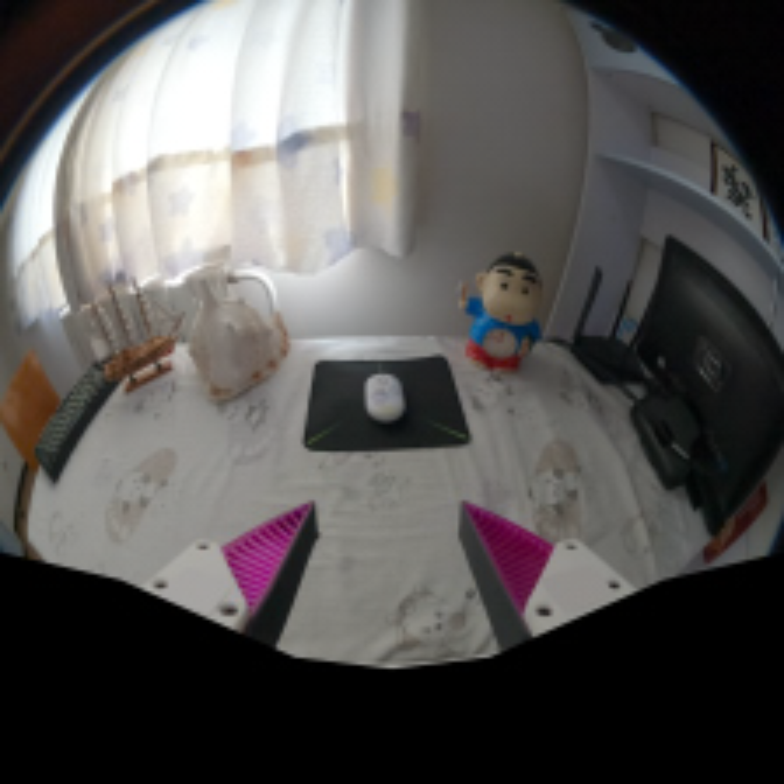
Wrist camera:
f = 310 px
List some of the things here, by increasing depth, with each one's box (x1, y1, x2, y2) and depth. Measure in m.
- glass pitcher: [186, 266, 290, 402]; 0.439 m
- black mouse pad: [304, 357, 469, 452]; 0.468 m
- cartoon boy figurine: [458, 252, 542, 371]; 0.470 m
- white computer mouse: [364, 374, 406, 424]; 0.476 m
- black router: [570, 270, 648, 385]; 0.596 m

